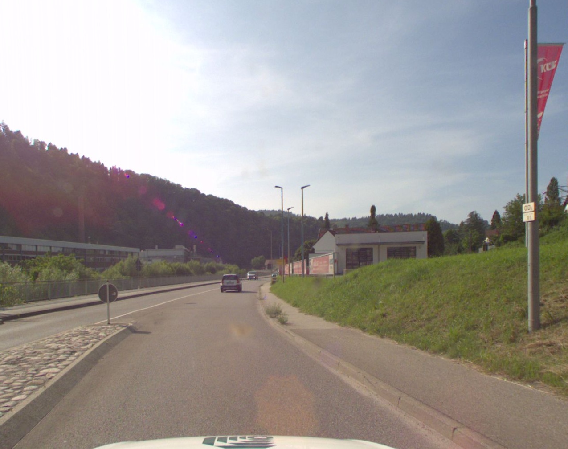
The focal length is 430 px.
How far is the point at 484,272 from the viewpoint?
9599 mm

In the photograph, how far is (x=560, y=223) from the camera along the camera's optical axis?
8120 centimetres

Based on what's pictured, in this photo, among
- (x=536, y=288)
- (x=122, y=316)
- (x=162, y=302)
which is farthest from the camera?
(x=162, y=302)

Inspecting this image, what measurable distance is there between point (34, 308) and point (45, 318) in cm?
380

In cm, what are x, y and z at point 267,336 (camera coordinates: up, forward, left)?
(-274, 1047, 47)

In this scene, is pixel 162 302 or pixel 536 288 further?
pixel 162 302

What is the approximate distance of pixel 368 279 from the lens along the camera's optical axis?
599 inches

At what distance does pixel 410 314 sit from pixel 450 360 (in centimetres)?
287

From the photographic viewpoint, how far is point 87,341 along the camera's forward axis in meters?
8.91

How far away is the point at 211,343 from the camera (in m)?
9.58

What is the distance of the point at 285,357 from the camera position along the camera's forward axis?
306 inches

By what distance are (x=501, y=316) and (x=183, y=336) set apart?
7.15 meters

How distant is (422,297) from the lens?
34.2 ft

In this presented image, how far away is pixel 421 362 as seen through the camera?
6662mm

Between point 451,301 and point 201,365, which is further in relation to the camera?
point 451,301

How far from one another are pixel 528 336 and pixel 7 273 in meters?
57.4

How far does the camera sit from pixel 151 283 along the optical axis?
44.6m

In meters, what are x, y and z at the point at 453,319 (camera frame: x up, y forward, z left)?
(-1.72, 8.10, -3.01)

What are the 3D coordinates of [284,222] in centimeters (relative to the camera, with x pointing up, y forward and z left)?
(4, 3565, 23)

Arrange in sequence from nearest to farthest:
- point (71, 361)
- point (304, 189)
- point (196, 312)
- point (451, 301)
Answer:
point (71, 361) < point (451, 301) < point (196, 312) < point (304, 189)

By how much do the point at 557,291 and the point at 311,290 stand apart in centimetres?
1305

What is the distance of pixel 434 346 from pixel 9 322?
16.0 metres

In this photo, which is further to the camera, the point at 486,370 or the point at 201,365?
the point at 201,365
